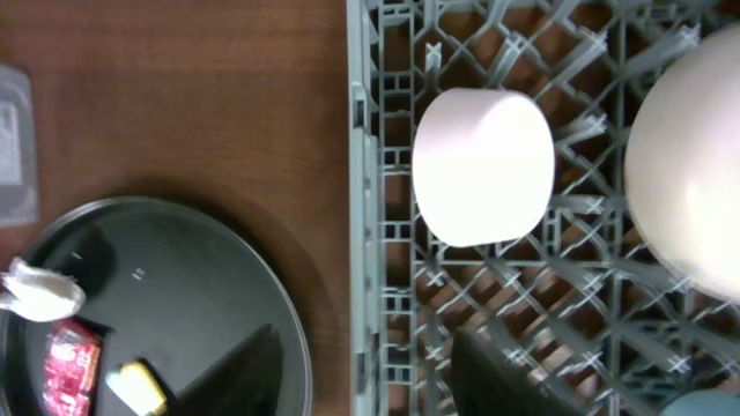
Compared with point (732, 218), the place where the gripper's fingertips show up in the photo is lower.
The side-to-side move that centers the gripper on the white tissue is 12.8 inches left.
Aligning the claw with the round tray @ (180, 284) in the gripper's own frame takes 7.8 inches left and 6.6 inches down.
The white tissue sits 14.7 inches from the camera.
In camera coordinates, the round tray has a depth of 15.6 inches.
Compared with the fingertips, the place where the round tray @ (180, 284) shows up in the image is higher.
